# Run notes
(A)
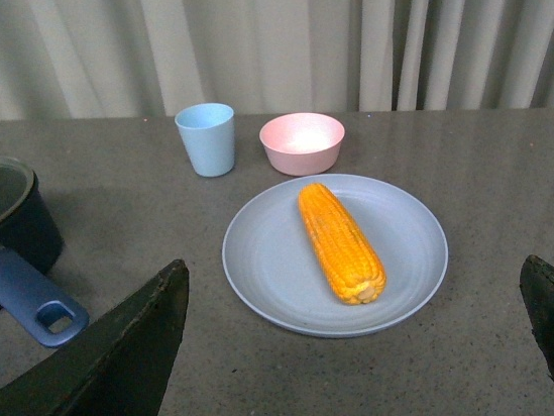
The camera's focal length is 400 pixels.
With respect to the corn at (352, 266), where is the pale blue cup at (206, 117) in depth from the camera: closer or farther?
Farther.
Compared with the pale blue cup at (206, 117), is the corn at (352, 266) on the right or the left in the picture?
Right.
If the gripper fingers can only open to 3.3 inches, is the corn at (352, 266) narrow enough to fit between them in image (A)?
Yes.
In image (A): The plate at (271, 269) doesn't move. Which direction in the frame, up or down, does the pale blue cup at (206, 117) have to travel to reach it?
Down.
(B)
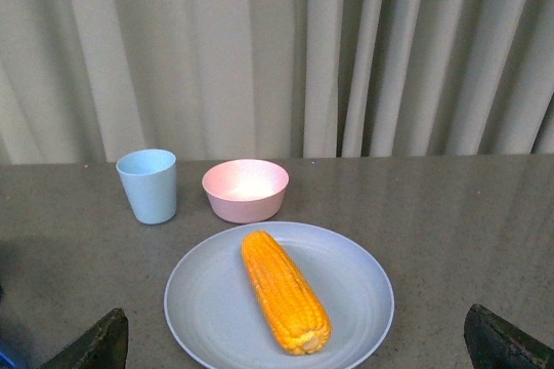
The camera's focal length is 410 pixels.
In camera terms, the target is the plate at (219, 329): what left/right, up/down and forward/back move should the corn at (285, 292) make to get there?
Left: 2.4 inches, down: 1.5 inches, forward: 0.7 inches.
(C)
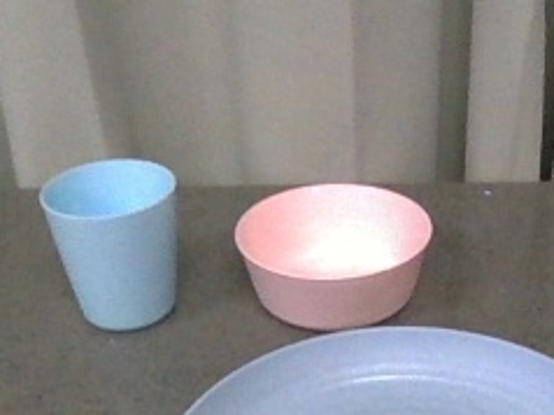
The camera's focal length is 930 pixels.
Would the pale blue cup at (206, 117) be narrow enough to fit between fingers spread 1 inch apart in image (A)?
No.
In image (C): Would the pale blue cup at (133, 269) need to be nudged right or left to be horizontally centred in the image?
Right.
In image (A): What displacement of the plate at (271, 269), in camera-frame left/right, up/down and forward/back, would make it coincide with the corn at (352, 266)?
Right: 3.0 inches, up: 0.5 inches, back: 2.0 inches.
